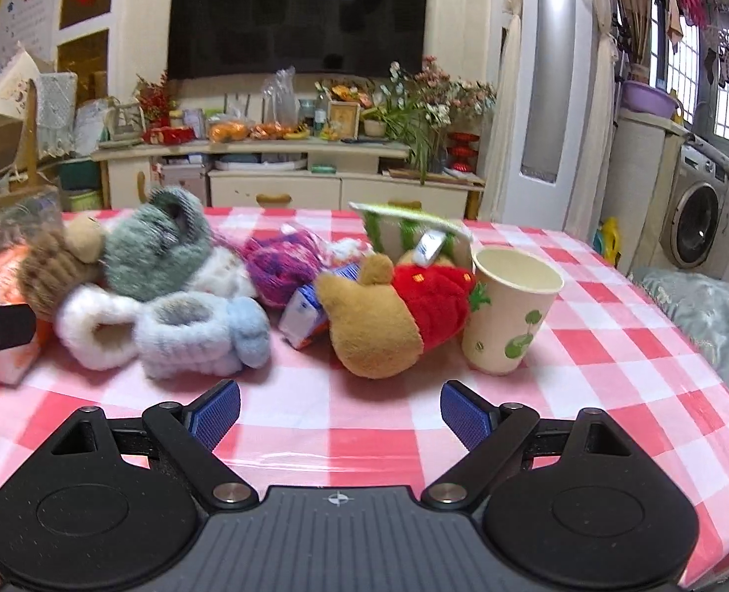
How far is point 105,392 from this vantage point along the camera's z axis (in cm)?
20.5

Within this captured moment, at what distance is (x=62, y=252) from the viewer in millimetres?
191

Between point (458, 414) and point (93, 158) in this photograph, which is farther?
point (93, 158)

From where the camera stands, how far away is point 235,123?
4.079 feet

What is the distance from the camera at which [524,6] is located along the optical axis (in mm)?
979

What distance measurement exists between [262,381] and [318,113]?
142.0cm

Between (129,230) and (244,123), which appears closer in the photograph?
(129,230)

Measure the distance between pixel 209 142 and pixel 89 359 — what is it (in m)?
1.31

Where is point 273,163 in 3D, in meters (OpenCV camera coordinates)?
(-0.350, -0.519, 1.349)

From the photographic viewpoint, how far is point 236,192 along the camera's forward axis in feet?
4.39

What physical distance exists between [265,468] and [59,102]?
1.88 metres

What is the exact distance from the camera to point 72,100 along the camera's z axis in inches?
45.83

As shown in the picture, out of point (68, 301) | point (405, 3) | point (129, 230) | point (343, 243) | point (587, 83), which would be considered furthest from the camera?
point (405, 3)

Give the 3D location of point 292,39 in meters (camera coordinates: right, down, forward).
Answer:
(-0.285, -1.088, 1.264)

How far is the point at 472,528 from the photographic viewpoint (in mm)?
49

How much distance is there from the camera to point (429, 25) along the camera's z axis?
129.1 centimetres

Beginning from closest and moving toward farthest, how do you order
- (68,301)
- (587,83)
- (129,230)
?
1. (68,301)
2. (129,230)
3. (587,83)

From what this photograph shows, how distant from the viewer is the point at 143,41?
1.20 meters

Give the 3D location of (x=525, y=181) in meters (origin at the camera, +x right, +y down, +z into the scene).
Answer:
(0.630, -0.441, 1.288)

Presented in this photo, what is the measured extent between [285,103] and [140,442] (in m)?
1.44

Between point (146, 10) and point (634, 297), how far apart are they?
207.5 cm

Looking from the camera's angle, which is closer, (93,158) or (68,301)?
(68,301)

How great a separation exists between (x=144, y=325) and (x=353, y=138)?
131.5 centimetres
